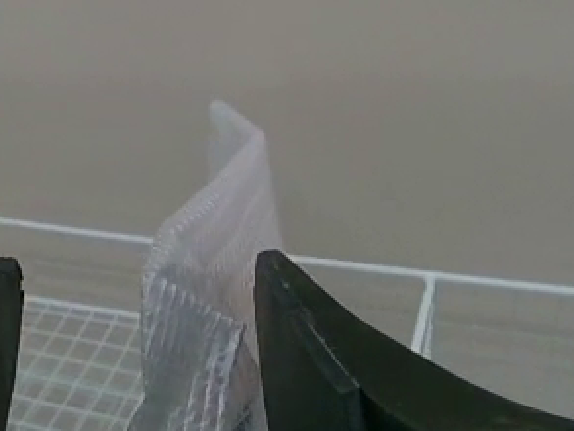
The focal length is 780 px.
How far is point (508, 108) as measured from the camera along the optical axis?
1.050ft

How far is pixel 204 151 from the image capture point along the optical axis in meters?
0.370

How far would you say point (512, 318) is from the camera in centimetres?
33.7

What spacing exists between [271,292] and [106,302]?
28.2 centimetres

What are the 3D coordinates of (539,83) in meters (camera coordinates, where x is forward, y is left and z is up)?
(0.310, -0.095, 0.051)

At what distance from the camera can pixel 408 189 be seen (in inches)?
14.01

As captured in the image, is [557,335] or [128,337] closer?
[557,335]

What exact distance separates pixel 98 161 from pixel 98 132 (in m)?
0.019

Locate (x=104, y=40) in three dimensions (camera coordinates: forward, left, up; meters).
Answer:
(0.345, 0.084, 0.081)

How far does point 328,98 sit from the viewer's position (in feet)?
1.105

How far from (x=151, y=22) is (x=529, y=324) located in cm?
20.3

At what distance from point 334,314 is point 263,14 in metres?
0.230

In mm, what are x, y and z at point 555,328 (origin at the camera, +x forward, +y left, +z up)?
(332, -105, -44)

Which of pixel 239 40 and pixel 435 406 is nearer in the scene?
pixel 435 406

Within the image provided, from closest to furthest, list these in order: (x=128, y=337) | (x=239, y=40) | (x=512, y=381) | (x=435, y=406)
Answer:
(x=435, y=406) < (x=239, y=40) < (x=512, y=381) < (x=128, y=337)

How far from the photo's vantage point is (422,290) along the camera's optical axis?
31.9cm

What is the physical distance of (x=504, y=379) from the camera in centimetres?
36.0

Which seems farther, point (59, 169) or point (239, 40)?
point (59, 169)

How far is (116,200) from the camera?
0.407 meters

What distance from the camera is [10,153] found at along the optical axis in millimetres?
406

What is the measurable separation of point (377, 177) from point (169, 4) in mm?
120

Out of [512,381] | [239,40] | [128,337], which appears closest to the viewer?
[239,40]
